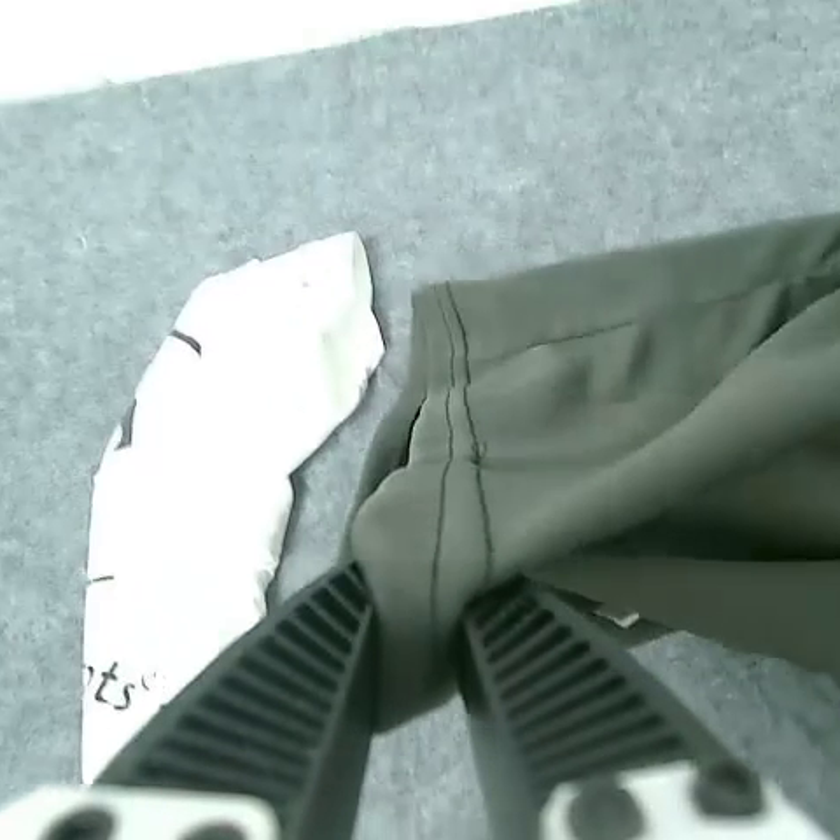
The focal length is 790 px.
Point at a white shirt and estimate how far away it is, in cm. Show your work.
Location: (228, 471)
Opposite edges: (80, 754), (318, 239)
Span in the image = √((318 − 80)² + (754 − 239)²) = 567 px
Actual span ≈ 23.8 cm
Distance = focal length × actual span ÷ span in the image = 790 × 23.8 ÷ 567 = 33.2 cm
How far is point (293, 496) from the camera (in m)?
0.359
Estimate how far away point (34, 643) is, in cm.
35.5
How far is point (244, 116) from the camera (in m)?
0.445
